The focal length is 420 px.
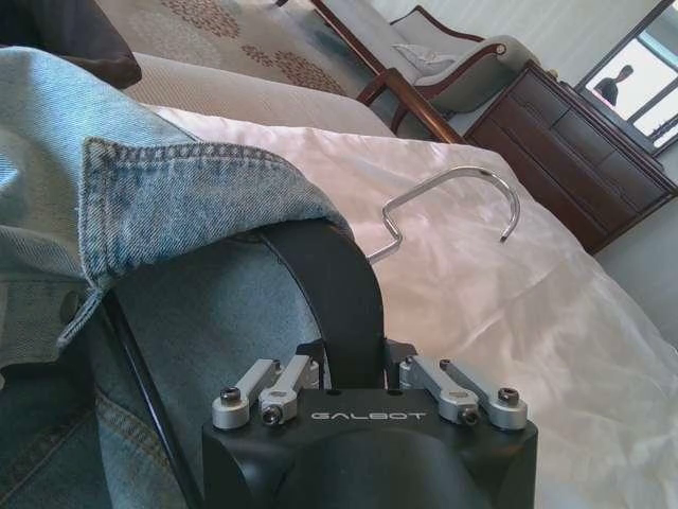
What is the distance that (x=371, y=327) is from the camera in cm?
21.3

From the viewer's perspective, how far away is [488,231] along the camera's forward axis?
903mm

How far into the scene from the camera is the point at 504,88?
2777 millimetres

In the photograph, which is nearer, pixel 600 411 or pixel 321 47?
pixel 600 411

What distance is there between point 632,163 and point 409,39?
6.475ft

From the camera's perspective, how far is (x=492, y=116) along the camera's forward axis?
9.191 ft

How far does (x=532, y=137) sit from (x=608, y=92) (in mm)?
654

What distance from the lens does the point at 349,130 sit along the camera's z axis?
51.26 inches

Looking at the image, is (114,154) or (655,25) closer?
(114,154)

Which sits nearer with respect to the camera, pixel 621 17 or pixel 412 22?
pixel 621 17

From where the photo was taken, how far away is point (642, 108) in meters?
2.671

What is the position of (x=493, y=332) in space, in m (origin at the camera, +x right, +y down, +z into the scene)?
(0.238, 0.113, 0.618)

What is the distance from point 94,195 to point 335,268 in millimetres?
119

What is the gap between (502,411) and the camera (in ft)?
0.392

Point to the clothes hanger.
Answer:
(337, 283)

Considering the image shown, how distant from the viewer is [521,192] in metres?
1.276

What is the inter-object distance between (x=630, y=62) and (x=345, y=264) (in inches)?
132.17

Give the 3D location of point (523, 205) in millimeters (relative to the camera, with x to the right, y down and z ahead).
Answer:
(547, -149, 1190)
